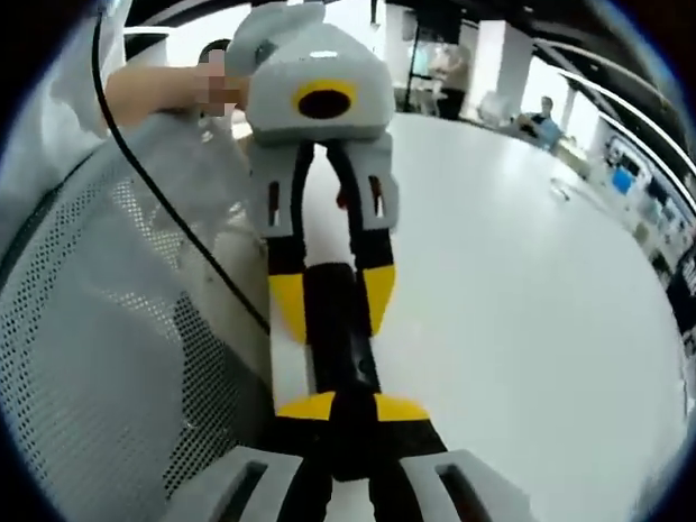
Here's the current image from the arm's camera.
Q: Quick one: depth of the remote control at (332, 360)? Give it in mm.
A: Roughly 129 millimeters.
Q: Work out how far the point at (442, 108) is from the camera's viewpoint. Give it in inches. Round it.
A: Around 74 inches.
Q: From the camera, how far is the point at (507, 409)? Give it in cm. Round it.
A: About 12 centimeters.
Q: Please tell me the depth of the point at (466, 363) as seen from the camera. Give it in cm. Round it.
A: Somewhere near 14 centimeters.
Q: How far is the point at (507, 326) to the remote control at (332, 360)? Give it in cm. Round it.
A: 15 centimeters or so.
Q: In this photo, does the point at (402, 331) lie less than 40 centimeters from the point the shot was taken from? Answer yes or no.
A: Yes
